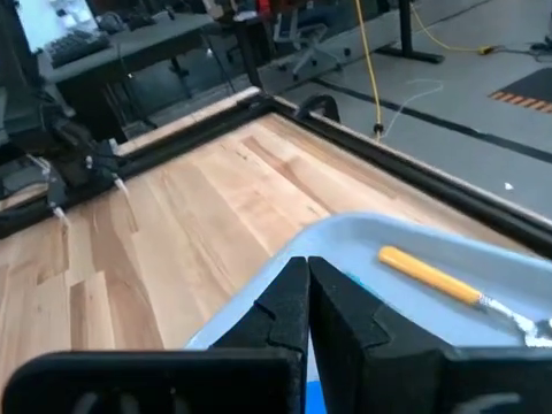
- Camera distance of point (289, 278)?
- 0.087 m
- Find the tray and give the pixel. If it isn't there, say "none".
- (360, 235)
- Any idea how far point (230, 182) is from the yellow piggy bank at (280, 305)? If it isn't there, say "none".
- none
